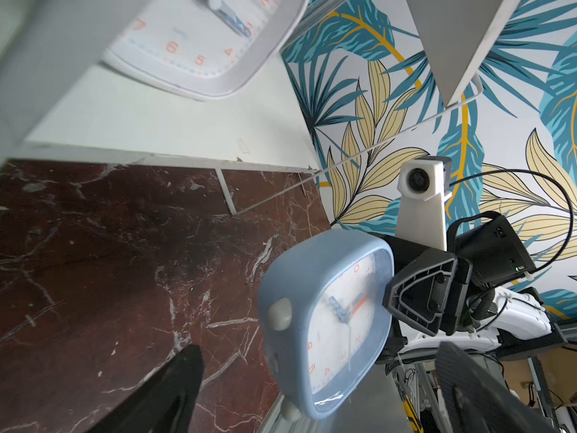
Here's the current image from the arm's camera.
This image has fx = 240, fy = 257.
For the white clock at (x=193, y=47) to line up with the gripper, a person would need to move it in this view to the right.
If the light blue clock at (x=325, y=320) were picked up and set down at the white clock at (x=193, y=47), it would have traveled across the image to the left.
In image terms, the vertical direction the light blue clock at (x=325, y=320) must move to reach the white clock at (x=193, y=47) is up.
